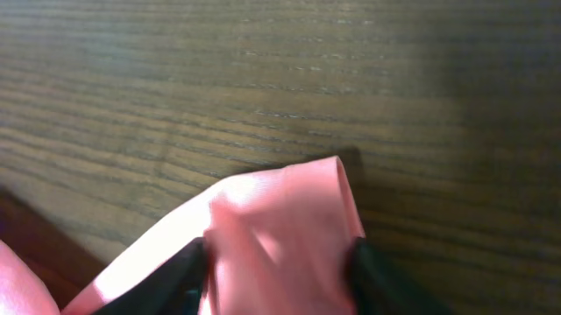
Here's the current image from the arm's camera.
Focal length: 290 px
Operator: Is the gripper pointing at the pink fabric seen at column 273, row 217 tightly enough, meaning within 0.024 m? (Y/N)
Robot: Y
